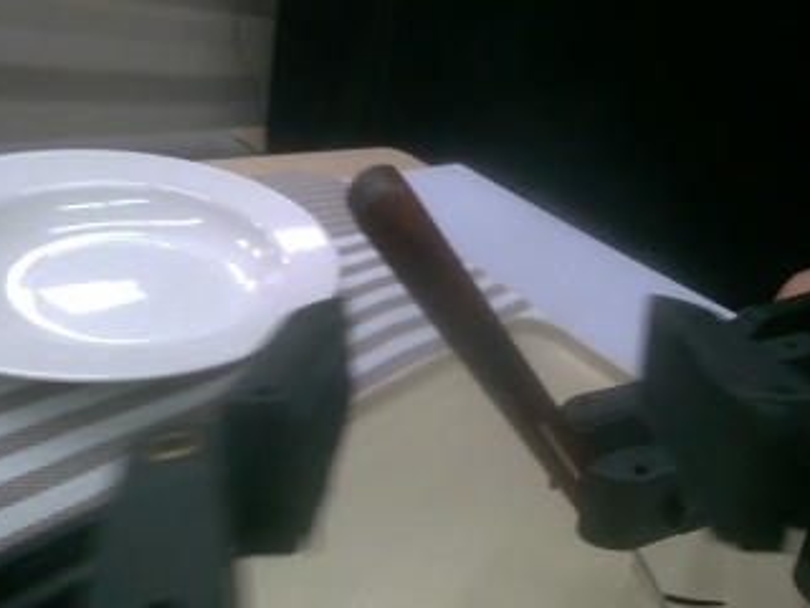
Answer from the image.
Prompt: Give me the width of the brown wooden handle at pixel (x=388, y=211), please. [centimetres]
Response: 1.0 centimetres

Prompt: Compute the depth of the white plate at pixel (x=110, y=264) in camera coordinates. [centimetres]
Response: 30.6 centimetres

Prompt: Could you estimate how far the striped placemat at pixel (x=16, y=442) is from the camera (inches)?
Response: 8.3 inches

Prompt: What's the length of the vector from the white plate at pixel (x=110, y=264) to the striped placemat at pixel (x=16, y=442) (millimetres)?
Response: 124 millimetres

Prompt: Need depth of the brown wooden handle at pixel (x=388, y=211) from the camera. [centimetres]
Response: 9.0 centimetres

